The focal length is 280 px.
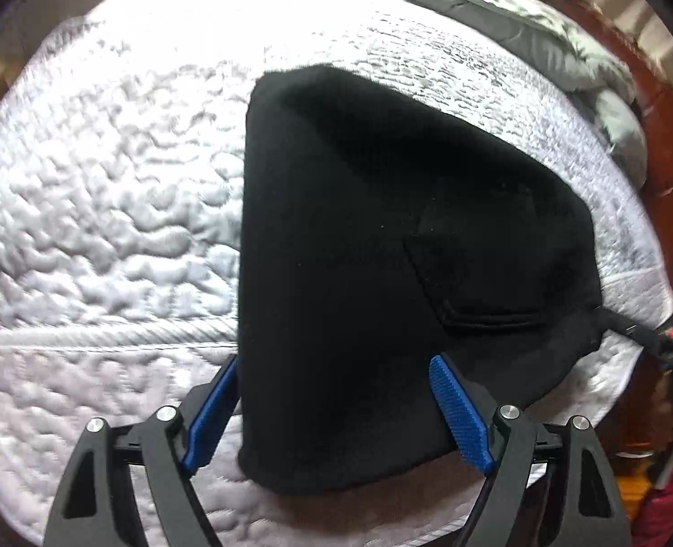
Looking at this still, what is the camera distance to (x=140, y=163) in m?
0.154

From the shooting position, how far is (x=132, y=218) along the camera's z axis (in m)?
0.143

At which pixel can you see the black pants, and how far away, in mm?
(360, 254), 125 mm

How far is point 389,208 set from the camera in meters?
0.137

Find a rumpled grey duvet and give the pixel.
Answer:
(563, 41)

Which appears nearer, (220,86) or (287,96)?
(287,96)

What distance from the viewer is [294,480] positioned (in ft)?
0.290

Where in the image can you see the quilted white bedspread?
(102, 209)

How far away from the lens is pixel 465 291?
13.7 centimetres

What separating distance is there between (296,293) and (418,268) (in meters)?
0.064

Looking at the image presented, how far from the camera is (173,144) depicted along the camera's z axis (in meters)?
0.166

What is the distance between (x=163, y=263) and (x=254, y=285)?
0.084 m

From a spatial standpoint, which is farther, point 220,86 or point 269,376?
point 220,86

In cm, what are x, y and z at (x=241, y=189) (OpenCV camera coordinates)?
(-6.2, -5.6, 17.0)

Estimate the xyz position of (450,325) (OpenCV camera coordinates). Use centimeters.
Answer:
(5.8, 2.7, 13.2)

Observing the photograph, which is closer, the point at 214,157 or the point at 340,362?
the point at 340,362

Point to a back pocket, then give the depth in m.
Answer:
[485, 281], 0.141 m

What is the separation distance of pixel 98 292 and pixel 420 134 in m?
0.216

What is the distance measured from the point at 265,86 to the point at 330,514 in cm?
24.5

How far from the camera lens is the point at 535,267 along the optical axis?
0.151m

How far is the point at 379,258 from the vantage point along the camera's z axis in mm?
129
